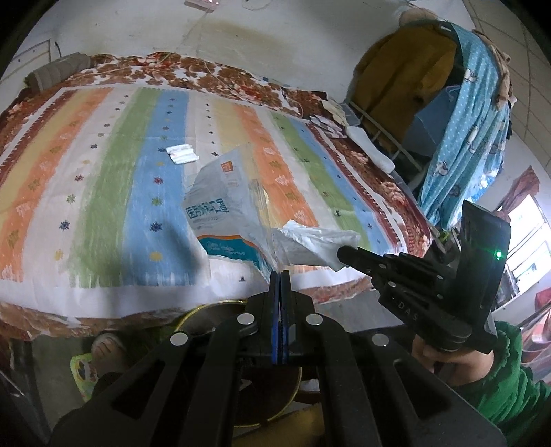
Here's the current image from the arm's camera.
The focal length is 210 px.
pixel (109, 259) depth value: 248 mm
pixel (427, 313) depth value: 114 mm
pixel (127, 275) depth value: 252 mm
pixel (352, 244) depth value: 208 mm
